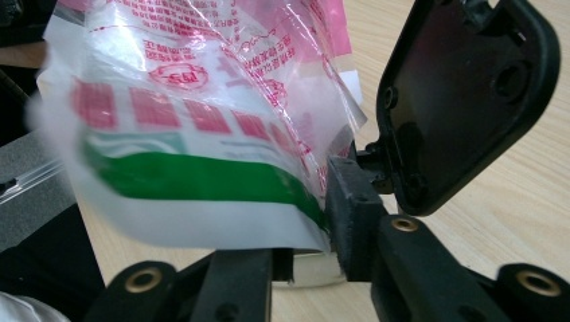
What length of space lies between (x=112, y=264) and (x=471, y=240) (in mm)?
257

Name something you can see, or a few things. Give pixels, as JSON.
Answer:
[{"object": "bag", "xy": [202, 134]}]

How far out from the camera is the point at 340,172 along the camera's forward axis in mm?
91

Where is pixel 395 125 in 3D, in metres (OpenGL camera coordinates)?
(0.051, 0.017, -0.133)

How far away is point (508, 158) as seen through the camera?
222 millimetres

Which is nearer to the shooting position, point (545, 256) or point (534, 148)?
point (545, 256)

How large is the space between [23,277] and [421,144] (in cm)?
38.1

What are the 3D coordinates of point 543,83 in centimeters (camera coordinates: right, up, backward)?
(5.4, 1.6, -6.0)

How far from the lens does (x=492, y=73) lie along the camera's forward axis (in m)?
0.075

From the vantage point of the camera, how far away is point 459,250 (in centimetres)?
18.9

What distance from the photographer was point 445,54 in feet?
0.316

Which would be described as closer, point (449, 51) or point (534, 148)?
point (449, 51)

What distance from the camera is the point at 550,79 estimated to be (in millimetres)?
60

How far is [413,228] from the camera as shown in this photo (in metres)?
0.072

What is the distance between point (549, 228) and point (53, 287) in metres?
0.416

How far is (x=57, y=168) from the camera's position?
1.127 m

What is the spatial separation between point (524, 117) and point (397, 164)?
0.065 metres

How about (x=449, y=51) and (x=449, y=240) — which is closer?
(x=449, y=51)
